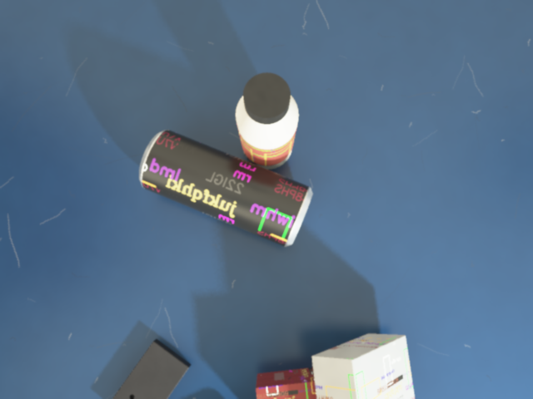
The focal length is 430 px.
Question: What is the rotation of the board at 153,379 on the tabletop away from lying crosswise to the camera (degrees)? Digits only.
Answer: 55

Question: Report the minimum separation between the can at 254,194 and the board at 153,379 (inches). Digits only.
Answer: 4.4

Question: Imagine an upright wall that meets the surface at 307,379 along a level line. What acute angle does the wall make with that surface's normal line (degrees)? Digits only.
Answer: 88

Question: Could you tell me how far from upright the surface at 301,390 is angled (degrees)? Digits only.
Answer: 90

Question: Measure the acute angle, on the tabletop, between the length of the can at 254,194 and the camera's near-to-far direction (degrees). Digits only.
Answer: 65

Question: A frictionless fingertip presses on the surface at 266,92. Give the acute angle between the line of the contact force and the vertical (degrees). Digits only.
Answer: 0

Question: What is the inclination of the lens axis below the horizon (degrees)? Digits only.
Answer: 82

